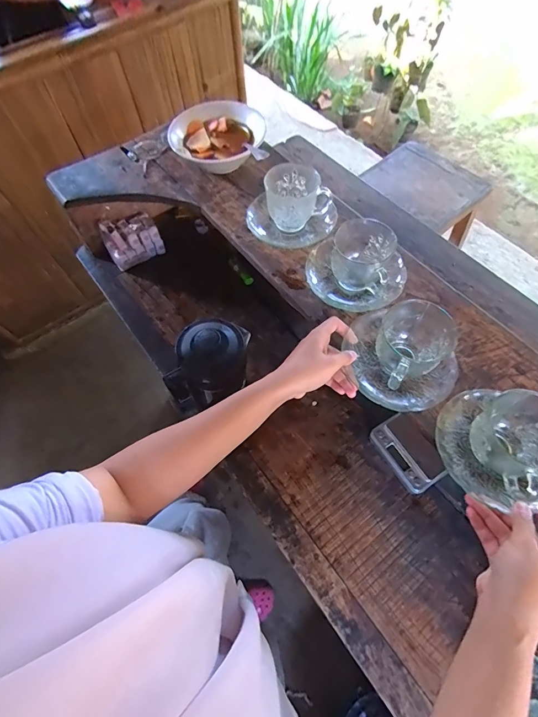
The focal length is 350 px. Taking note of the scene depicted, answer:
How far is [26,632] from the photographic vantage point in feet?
0.539

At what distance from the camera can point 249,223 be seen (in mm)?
562

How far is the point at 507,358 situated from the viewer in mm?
458

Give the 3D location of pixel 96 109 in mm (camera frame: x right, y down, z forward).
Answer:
(-553, -799, 1138)

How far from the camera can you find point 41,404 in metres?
1.751

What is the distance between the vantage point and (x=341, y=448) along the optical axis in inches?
21.90

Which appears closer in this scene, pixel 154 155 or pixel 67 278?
pixel 154 155

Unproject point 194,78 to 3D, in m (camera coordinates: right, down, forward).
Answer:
(-0.272, -1.023, 1.298)

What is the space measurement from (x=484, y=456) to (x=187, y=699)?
33.4 cm

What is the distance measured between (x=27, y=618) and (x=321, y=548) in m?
0.395

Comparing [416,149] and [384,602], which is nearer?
[384,602]

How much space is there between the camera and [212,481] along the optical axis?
141.0cm

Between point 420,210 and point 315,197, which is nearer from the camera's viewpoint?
point 315,197

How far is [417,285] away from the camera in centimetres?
51.6

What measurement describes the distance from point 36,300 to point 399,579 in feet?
5.609

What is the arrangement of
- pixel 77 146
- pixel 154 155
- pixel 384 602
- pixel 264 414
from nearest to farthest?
1. pixel 264 414
2. pixel 384 602
3. pixel 154 155
4. pixel 77 146

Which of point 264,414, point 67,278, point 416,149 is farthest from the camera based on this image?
point 67,278

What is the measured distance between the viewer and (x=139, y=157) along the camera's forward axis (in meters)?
0.660

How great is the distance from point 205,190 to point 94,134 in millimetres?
885

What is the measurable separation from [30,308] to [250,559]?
1401 mm

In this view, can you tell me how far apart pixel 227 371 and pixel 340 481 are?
0.242m

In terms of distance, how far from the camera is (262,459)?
542 mm

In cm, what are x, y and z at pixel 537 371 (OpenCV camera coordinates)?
(34.0, 1.7, 44.7)
